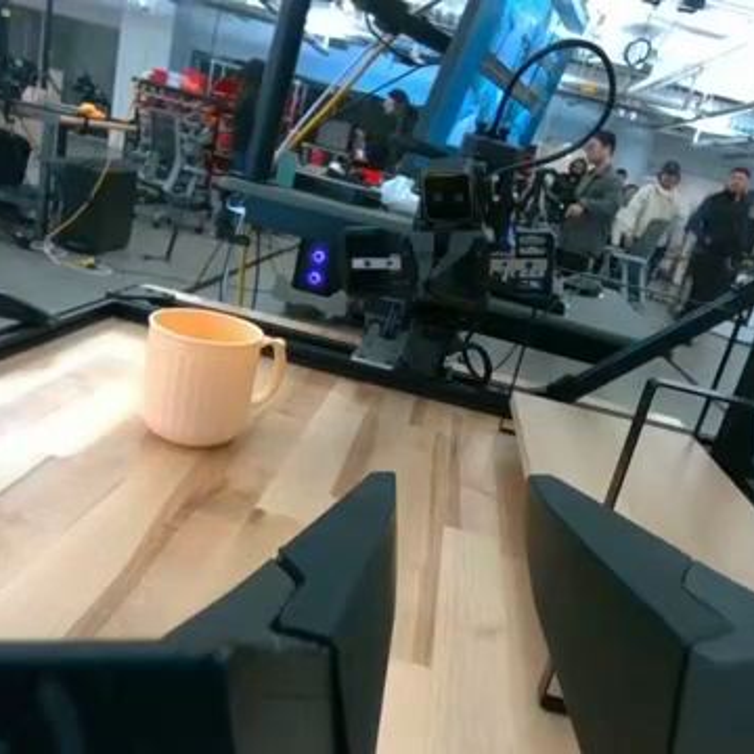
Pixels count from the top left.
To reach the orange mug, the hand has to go left.
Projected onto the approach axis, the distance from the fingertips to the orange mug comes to 30 cm.
